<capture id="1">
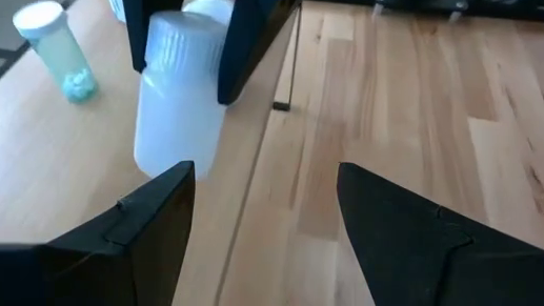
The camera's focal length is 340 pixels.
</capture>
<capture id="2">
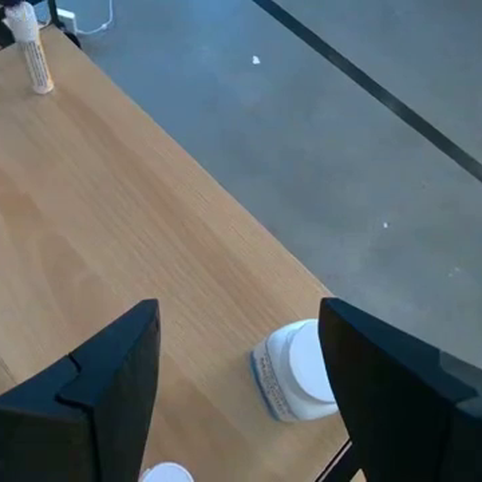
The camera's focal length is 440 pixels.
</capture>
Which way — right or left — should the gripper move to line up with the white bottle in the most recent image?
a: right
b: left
b: left
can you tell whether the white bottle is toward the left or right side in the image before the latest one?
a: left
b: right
a: left
